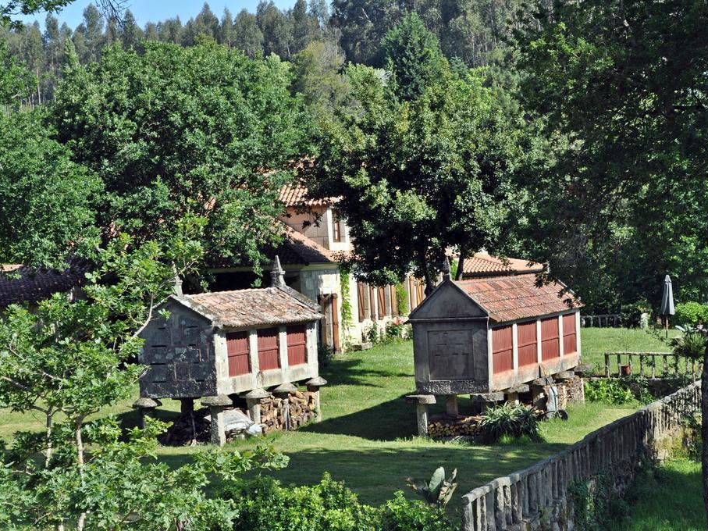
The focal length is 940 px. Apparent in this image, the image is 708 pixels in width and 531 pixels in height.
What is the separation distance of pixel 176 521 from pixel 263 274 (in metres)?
28.1

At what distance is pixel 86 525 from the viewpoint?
372 inches

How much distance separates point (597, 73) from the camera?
1570 centimetres

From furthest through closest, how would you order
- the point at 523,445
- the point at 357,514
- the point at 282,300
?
the point at 282,300 → the point at 523,445 → the point at 357,514

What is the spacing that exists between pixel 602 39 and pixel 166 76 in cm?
2246

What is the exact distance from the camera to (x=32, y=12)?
44.4 ft

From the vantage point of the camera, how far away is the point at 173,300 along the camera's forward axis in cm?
2330

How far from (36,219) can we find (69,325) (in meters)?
18.0

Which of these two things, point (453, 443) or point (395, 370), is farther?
point (395, 370)

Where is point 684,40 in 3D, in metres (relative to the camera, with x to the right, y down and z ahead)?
(5.38, -3.66, 15.30)

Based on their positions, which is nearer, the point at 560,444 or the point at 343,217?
the point at 560,444

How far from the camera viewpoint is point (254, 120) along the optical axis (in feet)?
113

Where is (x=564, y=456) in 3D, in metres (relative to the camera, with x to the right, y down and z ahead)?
(3.17, 2.87, 14.16)

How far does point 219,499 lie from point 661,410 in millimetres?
11954

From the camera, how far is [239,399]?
82.7ft

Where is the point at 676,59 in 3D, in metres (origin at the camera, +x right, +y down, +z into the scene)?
(5.25, -3.35, 15.30)

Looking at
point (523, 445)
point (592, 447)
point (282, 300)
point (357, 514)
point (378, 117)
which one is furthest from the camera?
point (378, 117)

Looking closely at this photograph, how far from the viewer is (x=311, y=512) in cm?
1286

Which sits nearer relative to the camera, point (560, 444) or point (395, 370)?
point (560, 444)

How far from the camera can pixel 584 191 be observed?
16.3m

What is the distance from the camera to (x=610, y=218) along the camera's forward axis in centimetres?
1675

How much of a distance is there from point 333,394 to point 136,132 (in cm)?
1170

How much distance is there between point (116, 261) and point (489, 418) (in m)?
14.8
